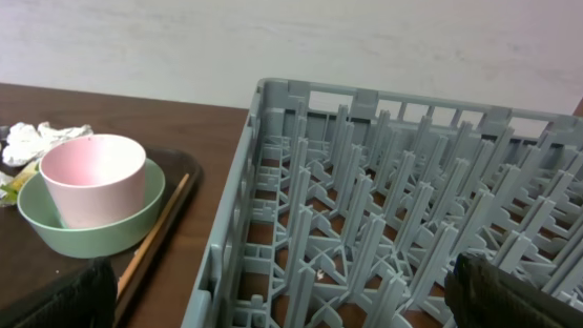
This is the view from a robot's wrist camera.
Prompt: Give the 3D distance separating the spot at (417, 12) and the spot at (544, 298). Measure in centimetres. Just the number.
Response: 55.6

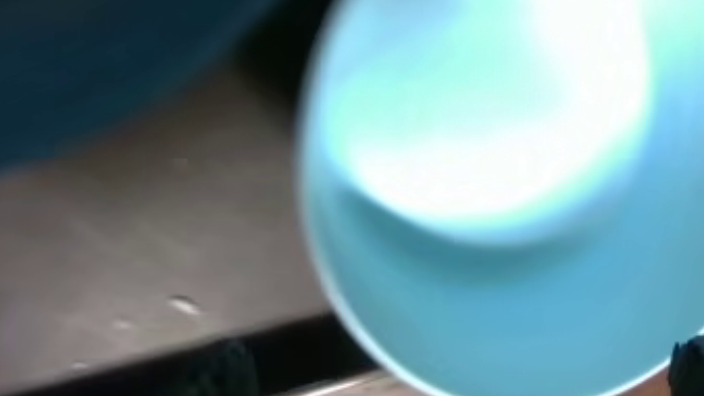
Prompt: Give the 3D distance separating the spot at (507, 59) and the spot at (490, 51). Measure in centimetres. Just the number.
Response: 0.5

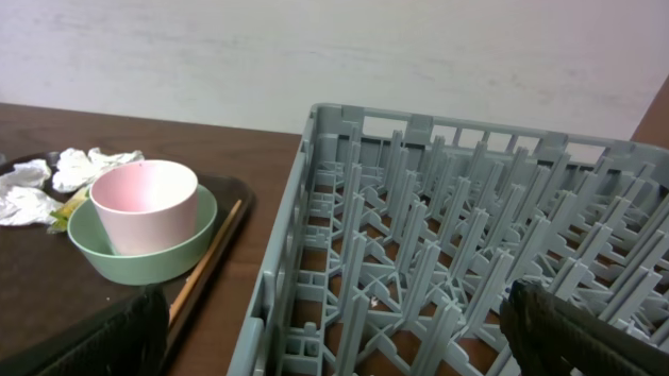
Prompt: Give the 3D distance separating the spot at (211, 180) and the spot at (123, 134). Measure in centimetres. Just the number.
Response: 21.3

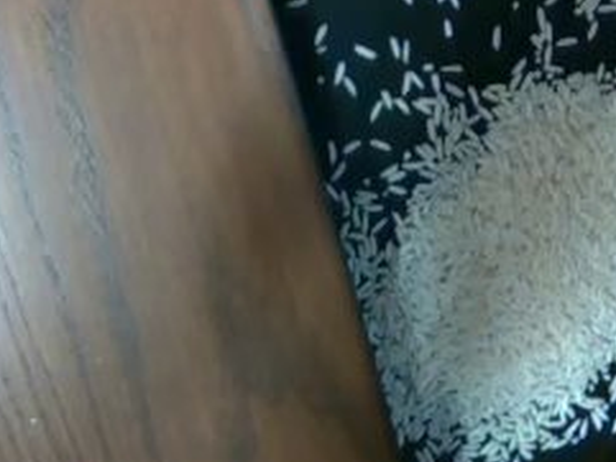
Prompt: Give the 3D distance separating the spot at (187, 39) and the spot at (8, 179). Measure in centimetres. Just the number.
Response: 6.8

